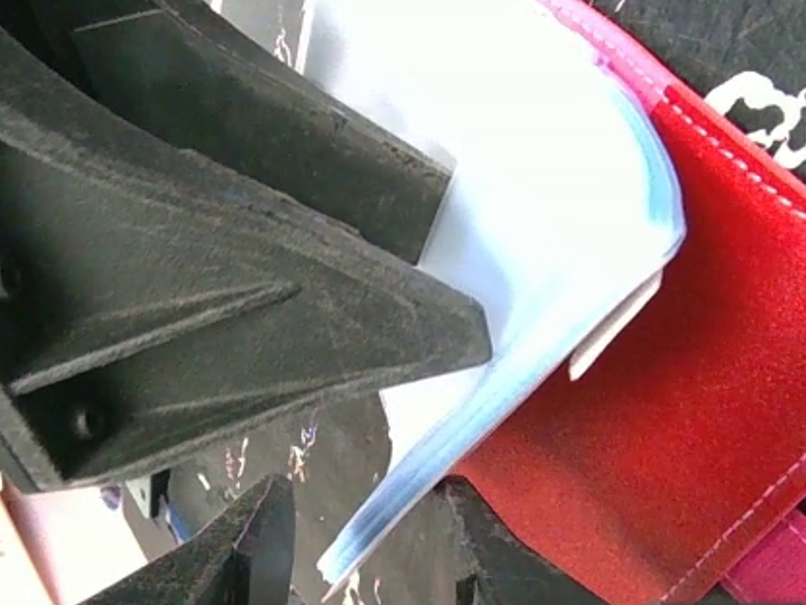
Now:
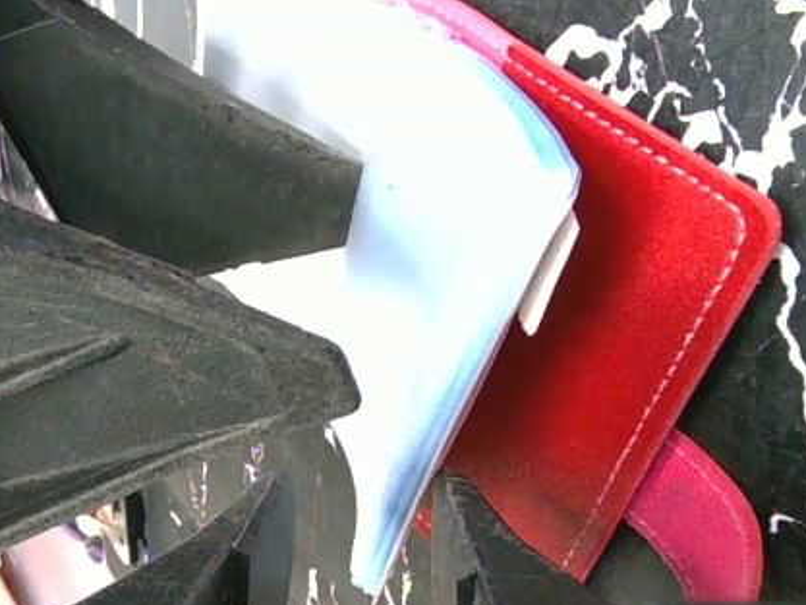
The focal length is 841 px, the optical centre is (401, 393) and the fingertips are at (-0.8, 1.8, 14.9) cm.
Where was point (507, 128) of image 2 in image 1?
[627, 167]
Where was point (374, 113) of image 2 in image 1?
[497, 126]
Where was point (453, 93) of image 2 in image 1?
[581, 122]
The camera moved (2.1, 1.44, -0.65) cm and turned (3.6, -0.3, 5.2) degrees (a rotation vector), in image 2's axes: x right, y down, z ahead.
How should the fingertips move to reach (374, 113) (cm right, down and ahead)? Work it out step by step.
Same point in image 1: (497, 126)
Lens distortion: small
Without the rotation = (497, 126) rotated by (-3.6, 0.3, -5.2) degrees = (478, 175)
Shift in x = 478 - 374 = 104 px
Pixels from centre = 478 - 401 = 77 px
Depth = (focal length * move right - pixels from centre * move ahead) / shift = (841 * 2.1 - 77 * (-0.65)) / 104 = (1766.1 - (-50.05)) / 104 = 1816.15 / 104 = 17.5 cm
Right of the camera = (x - centre x) * depth / focal length = (374 - 401) * 17.5 / 841 = -0.6 cm
Down from the camera = (y - centre y) * depth / focal length = (113 - 393) * 17.5 / 841 = -5.8 cm
From the fingertips = (right, down, depth) - fingertips = (-0.6, -5.8, 17.5) - (-0.8, 1.8, 14.9) = (0.2, -7.6, 2.6) cm
Between the fingers? no
